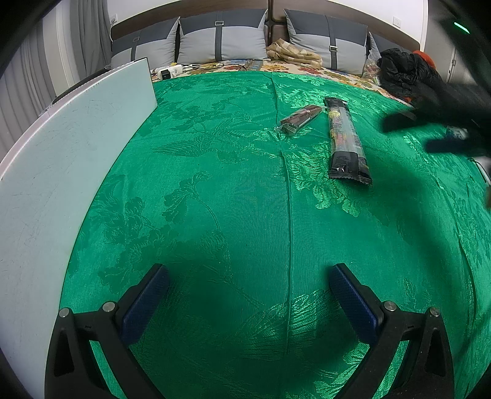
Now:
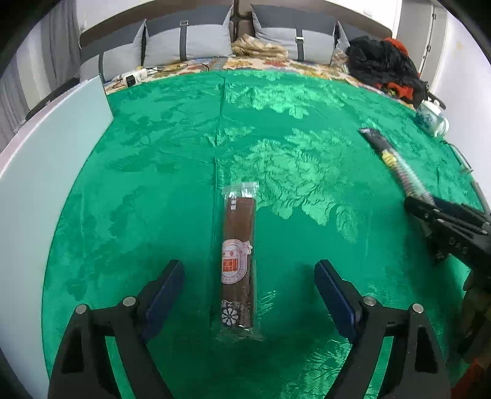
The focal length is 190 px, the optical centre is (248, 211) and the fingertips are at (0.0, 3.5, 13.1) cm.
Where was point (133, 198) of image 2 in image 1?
[193, 183]
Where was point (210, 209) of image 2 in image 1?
[284, 201]
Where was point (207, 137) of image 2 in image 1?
[268, 131]
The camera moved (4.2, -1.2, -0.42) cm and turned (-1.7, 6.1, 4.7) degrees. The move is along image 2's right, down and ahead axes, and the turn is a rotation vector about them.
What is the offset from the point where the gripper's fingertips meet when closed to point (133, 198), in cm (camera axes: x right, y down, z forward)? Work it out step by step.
Match in image 1: (193, 183)
Lens distortion: too large to triangulate
Estimated depth: about 15.5 cm
Right of the camera: about -10.8 cm
Down from the camera: about -1.2 cm
Offset = (right, down, depth) - fingertips = (-10.8, -1.2, 15.5) - (0.0, 3.5, 13.1) = (-10.8, -4.7, 2.4) cm
Between the fingers? no
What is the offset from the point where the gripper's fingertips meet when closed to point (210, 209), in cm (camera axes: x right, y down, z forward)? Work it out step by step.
Match in image 1: (284, 201)
Lens distortion: small
Without the rotation = (284, 201) rotated by (1.7, -6.1, -4.7) degrees = (262, 193)
Shift in x = 262 - 210 = 52 px
Pixels from centre = 262 - 248 = 14 px
Depth = (focal length * move right - pixels from centre * move ahead) / shift = (190 * 4.2 - 14 * (-0.42)) / 52 = (798 - (-5.88)) / 52 = 803.88 / 52 = 15.5 cm
Right of the camera = (x - centre x) * depth / focal length = (210 - 248) * 15.5 / 190 = -3.1 cm
Down from the camera = (y - centre y) * depth / focal length = (209 - 211) * 15.5 / 190 = -0.2 cm
Offset = (right, down, depth) - fingertips = (-3.1, -0.2, 15.5) - (0.0, 3.5, 13.1) = (-3.1, -3.7, 2.4) cm
Between the fingers? no
